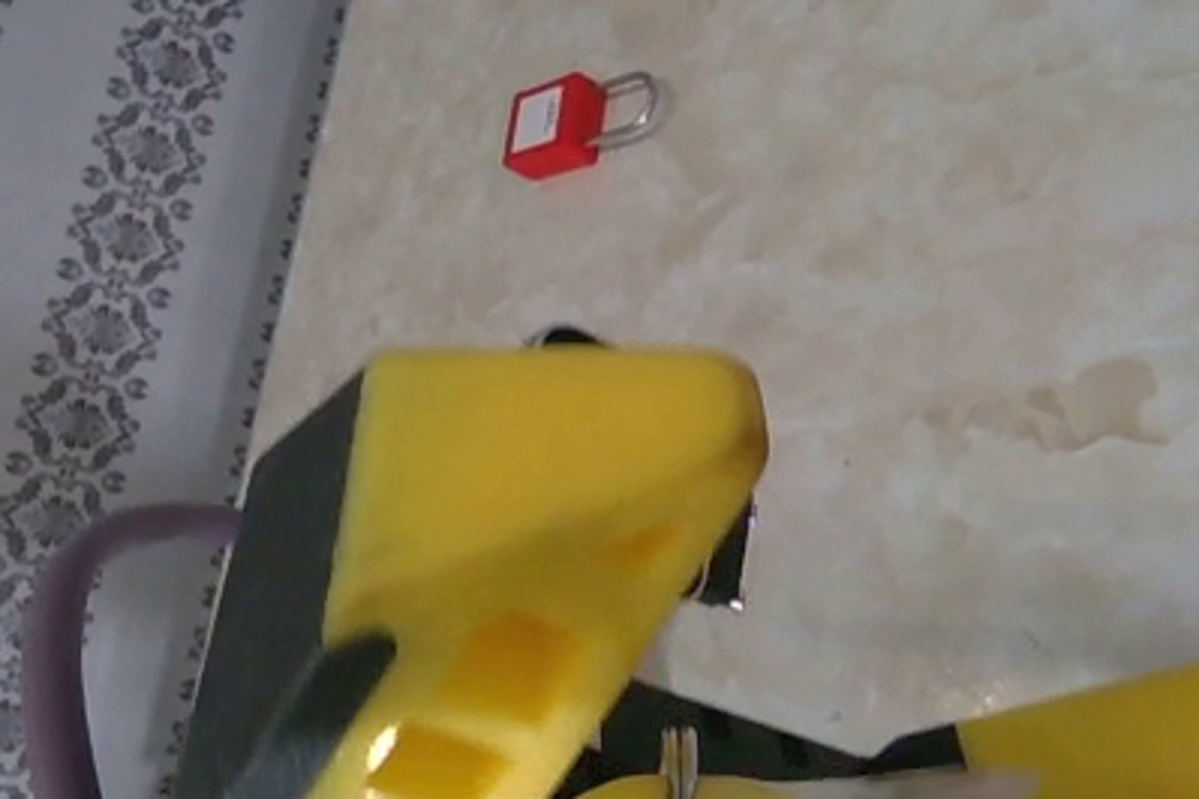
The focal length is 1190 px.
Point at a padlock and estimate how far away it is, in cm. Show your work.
Location: (557, 121)
Edges: (562, 76), (596, 159)
Apparent span = √((596 − 562)² + (159 − 76)²) = 90 px
Real span ≈ 4.1 cm
Depth = focal length × real span / apparent span = 1190 × 4.1 / 90 = 54.2 cm
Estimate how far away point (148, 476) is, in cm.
73.8
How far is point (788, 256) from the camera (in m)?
0.445
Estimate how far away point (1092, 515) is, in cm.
33.9
